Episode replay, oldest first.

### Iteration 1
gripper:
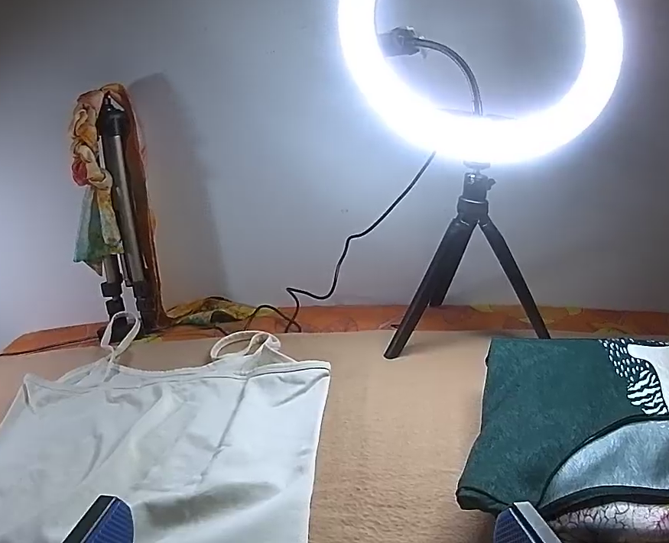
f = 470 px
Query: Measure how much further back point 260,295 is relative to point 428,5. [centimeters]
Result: Around 17 centimetres deeper.
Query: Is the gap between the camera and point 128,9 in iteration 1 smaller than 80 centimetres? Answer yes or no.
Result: Yes.

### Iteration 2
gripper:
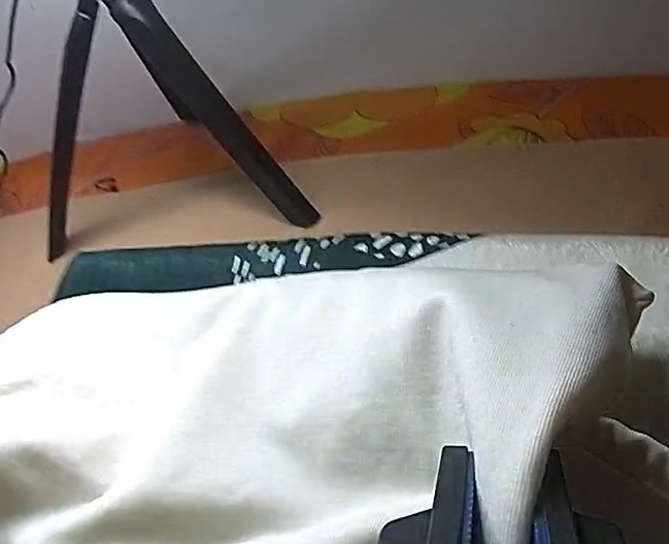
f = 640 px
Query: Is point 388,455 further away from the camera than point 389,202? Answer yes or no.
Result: No.
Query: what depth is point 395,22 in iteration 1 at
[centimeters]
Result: Estimated at 45 centimetres.
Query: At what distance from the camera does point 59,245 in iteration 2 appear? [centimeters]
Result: That's 38 centimetres.
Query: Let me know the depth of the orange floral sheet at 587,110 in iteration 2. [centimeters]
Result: It's about 36 centimetres away.
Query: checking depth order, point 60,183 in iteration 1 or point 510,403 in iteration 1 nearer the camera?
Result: Point 510,403 in iteration 1 is closer.
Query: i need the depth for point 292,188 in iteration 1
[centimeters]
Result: 57 centimetres or so.
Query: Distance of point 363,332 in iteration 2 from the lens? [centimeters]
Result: The depth is 18 centimetres.
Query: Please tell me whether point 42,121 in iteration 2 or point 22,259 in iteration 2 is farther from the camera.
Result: Point 42,121 in iteration 2 is the more distant one.
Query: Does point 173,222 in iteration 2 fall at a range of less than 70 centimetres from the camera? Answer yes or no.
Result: Yes.
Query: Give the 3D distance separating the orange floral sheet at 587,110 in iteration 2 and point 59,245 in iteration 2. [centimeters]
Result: They're about 34 centimetres apart.
